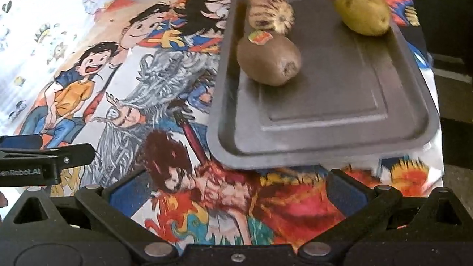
Q: need width of the small brown round fruit near (270, 59)
No need to be exact. Reply in plain English.
A: Side to side, the width of the small brown round fruit near (270, 59) is about 6 cm.
Q: How far into the scene is the small brown round fruit near (270, 59), counting from the camera? No need to be exact. Reply in plain English.
A: From the viewpoint of this photo, the small brown round fruit near (270, 59) is 23 cm away.
